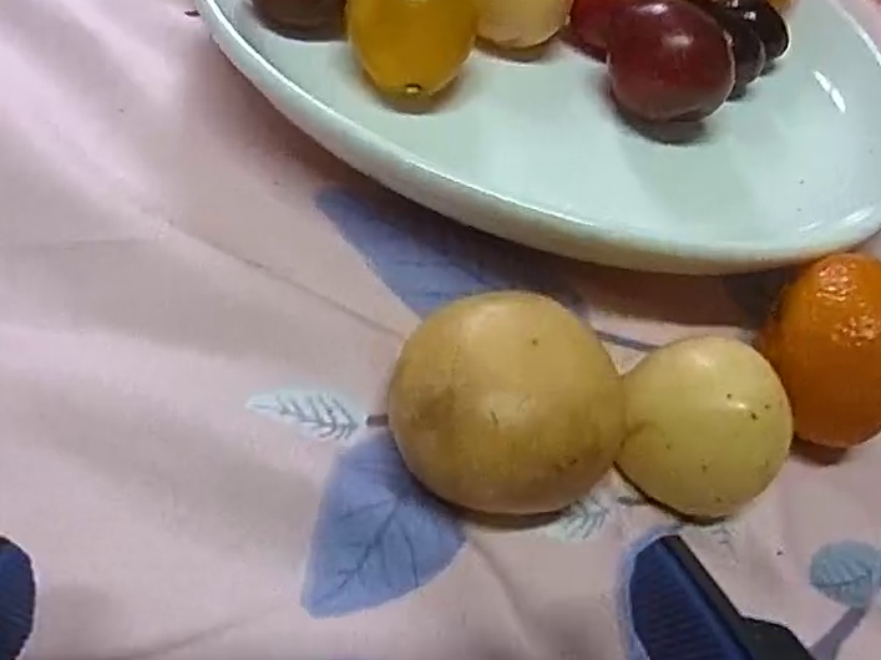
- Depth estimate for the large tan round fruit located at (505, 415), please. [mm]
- 130mm.
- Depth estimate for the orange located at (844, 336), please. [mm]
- 143mm.
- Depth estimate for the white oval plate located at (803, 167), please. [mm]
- 216mm.
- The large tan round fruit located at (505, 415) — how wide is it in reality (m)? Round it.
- 0.04m.
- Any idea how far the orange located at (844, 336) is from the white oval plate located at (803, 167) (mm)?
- 100mm.
